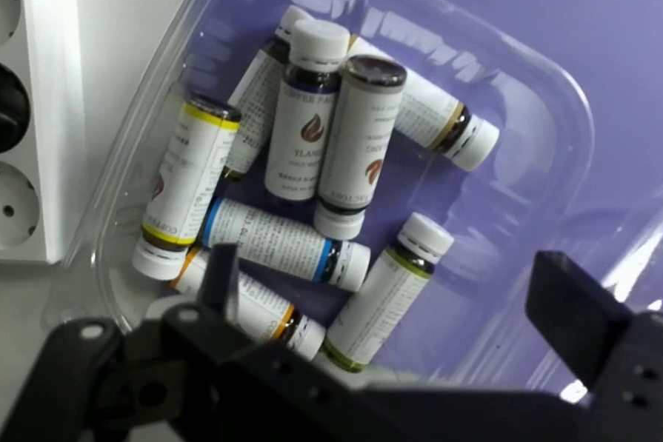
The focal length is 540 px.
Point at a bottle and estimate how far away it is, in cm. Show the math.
Position in the image: (375, 308)
Edges: (334, 363), (436, 224)
Size in the image = √((436 − 334)² + (363 − 224)²) = 172 px
Actual size ≈ 7.9 cm
Depth = focal length × actual size / size in the image = 540 × 7.9 / 172 = 24.8 cm
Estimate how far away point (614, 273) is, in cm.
25.2
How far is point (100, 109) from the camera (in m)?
0.27
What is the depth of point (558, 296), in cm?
14.4
